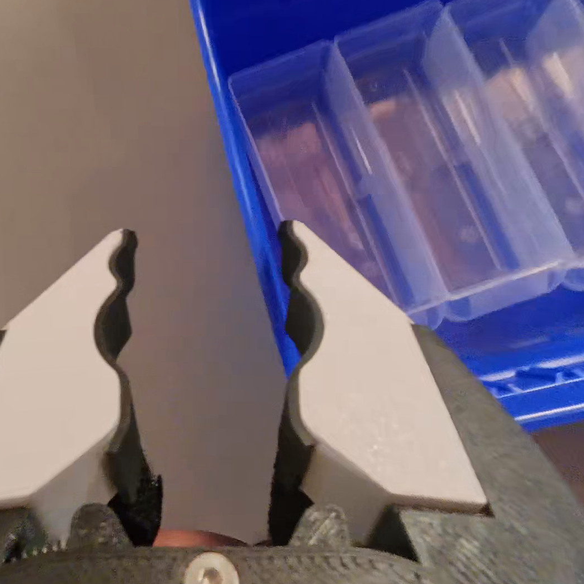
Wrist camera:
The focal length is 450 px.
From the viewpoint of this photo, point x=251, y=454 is 24.0 centimeters away.
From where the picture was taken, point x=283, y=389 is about 24.7 centimeters away.
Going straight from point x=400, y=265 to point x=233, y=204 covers 9.7 centimeters.
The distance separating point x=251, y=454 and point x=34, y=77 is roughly 26.3 centimeters.
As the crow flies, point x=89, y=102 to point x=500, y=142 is 23.0 centimeters.
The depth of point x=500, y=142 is 24.4 centimeters.
